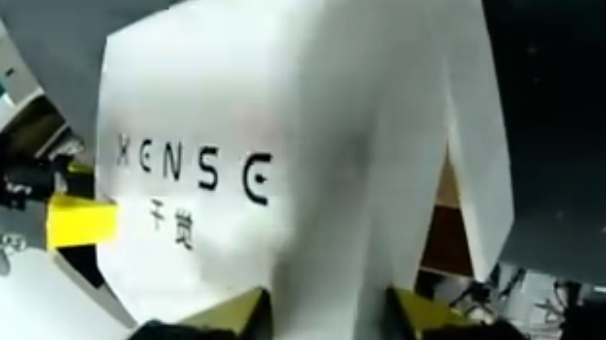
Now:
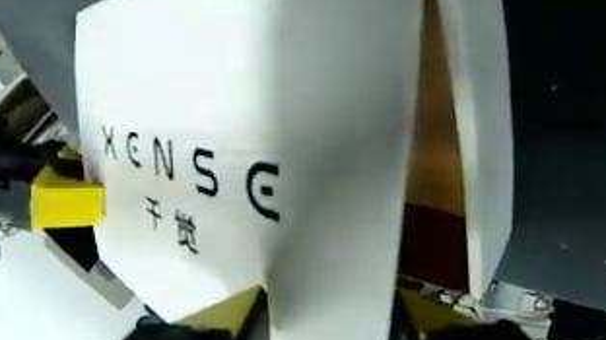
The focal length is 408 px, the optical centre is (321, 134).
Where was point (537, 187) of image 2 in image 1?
[527, 155]
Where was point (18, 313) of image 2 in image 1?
[27, 331]
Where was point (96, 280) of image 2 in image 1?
[100, 295]
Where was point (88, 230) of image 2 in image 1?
[92, 246]
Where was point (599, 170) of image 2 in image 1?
[584, 131]
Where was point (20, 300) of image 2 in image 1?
[29, 317]
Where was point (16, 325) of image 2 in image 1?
out of view
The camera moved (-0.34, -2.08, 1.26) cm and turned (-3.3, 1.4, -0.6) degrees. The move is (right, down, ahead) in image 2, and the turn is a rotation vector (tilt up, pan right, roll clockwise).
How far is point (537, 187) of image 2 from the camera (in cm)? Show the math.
Match in image 1: (527, 155)
Lens distortion: too large to triangulate
Depth by eye ≈ 14.7 cm
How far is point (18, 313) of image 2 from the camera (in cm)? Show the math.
Match in image 1: (27, 331)
Lens distortion: too large to triangulate
Depth by eye ≈ 230.9 cm
